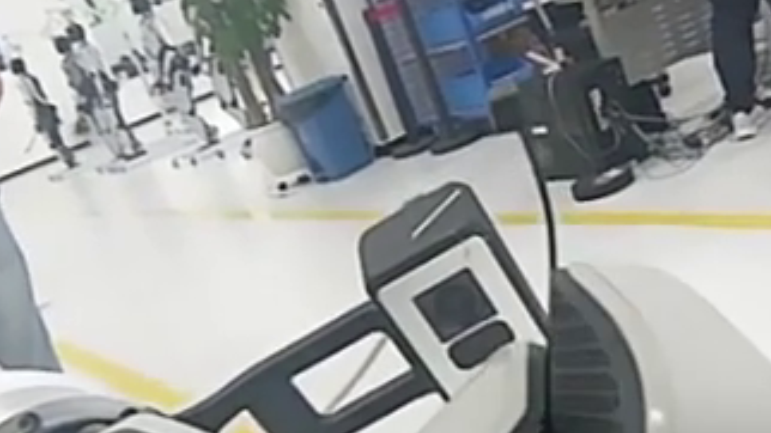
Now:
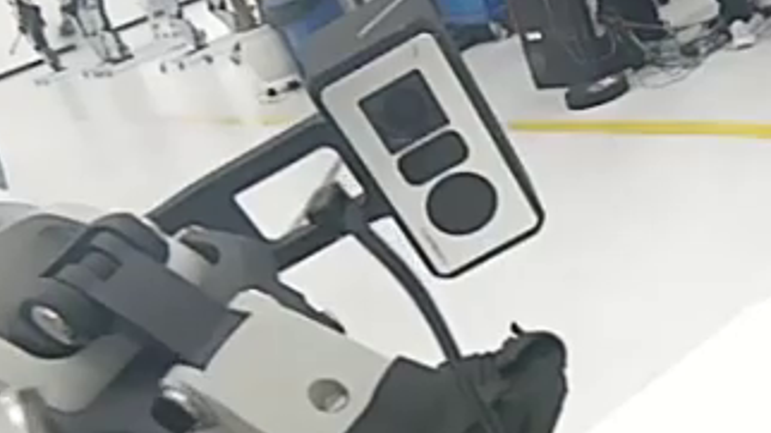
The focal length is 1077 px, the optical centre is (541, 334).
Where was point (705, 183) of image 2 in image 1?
[711, 272]
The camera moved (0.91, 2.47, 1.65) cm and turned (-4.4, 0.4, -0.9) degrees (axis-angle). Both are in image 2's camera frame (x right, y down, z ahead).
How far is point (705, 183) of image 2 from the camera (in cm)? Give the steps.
Match in image 1: (711, 272)
Lens distortion: small
Without the rotation = (711, 272) rotated by (4.4, -0.4, 0.9) degrees = (706, 191)
Shift in y = 191 - 183 = 8 px, too small to triangulate
Depth: about 295.6 cm
